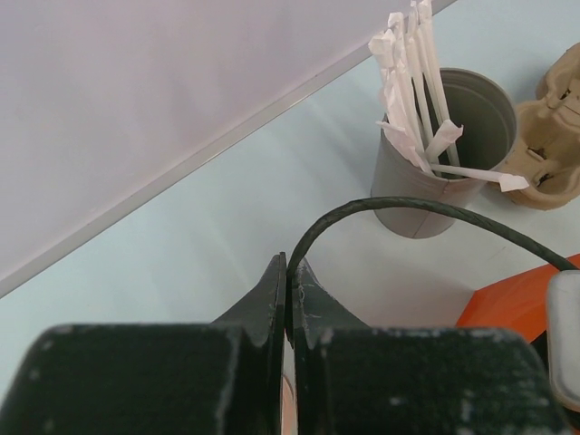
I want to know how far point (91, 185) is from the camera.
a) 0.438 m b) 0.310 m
a) 0.438 m
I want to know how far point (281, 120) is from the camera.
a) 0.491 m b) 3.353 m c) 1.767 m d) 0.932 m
a) 0.491 m
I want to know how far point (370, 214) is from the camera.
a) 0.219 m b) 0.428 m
b) 0.428 m
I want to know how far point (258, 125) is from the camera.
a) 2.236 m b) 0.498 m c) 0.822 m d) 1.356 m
b) 0.498 m
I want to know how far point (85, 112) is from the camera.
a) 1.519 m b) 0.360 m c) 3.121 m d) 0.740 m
b) 0.360 m
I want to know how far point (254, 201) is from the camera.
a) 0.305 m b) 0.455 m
b) 0.455 m
